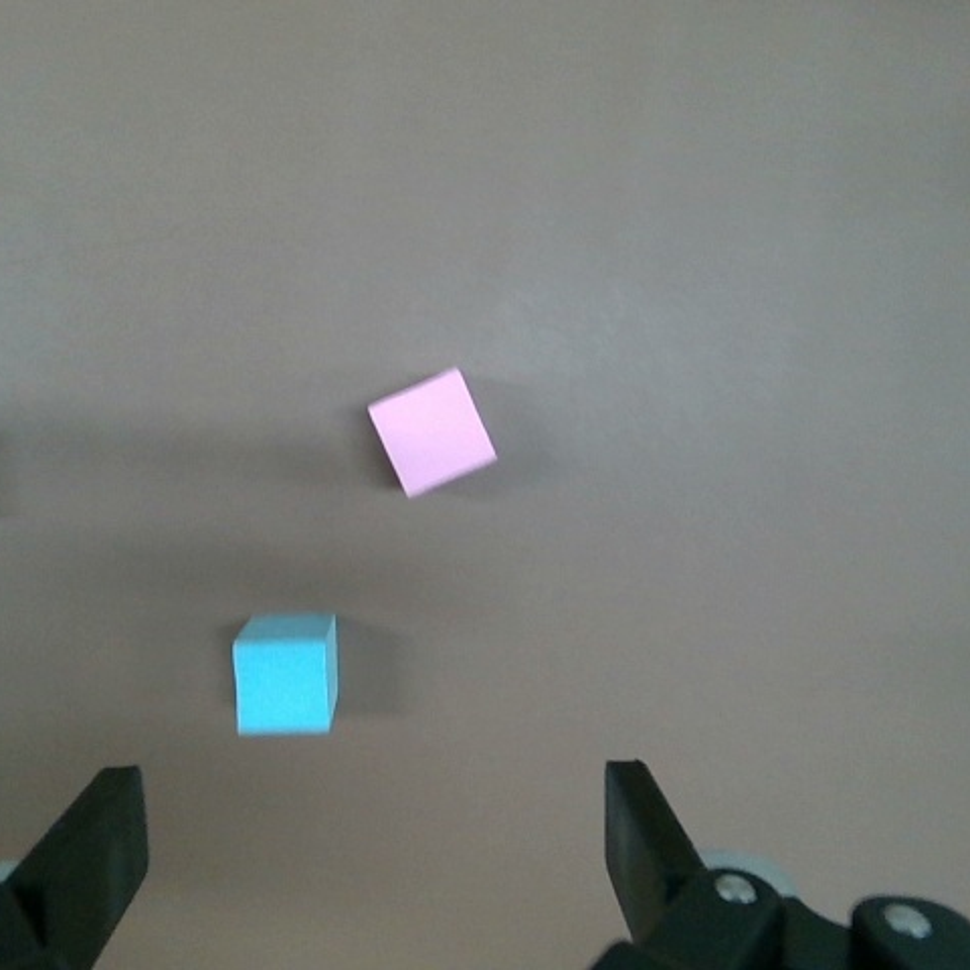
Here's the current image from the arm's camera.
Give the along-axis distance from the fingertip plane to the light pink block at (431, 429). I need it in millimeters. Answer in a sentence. The light pink block at (431, 429) lies ahead of the gripper tips, along the gripper axis, by 330 millimeters.
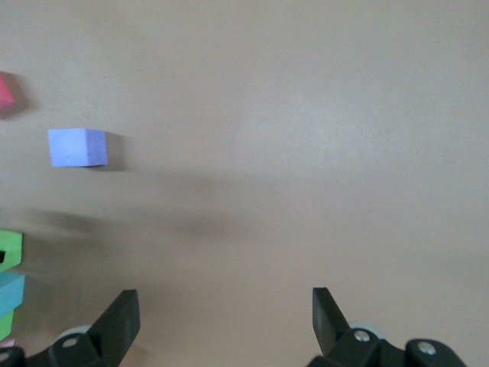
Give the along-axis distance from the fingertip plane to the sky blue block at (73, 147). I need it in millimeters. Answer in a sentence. The sky blue block at (73, 147) lies ahead of the gripper tips, along the gripper axis, by 319 millimeters.
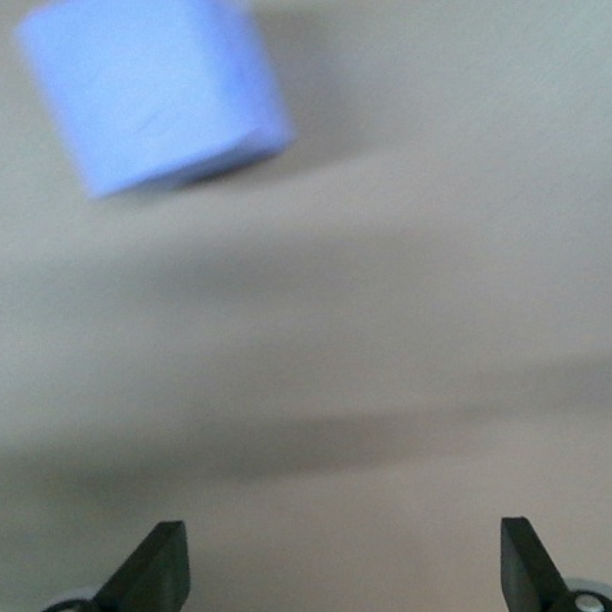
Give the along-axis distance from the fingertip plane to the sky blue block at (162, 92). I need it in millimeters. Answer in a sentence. The sky blue block at (162, 92) lies ahead of the gripper tips, along the gripper axis, by 27 millimeters.
